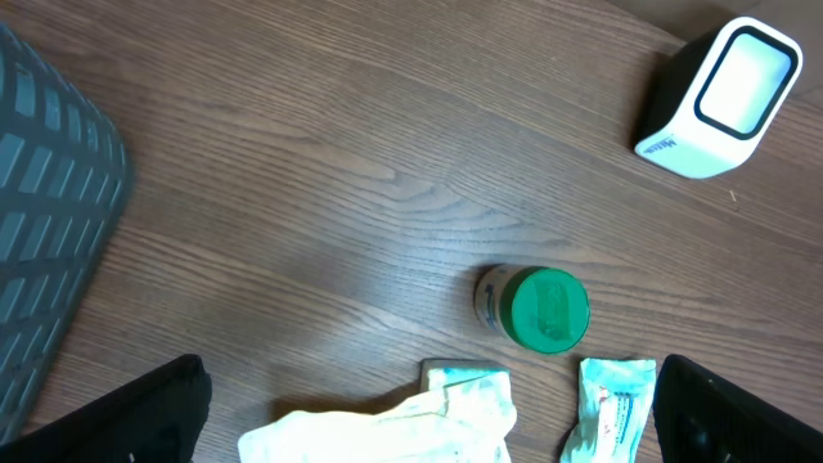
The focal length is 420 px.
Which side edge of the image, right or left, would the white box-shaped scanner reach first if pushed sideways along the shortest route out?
Right.
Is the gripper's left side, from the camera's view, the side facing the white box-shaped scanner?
No.
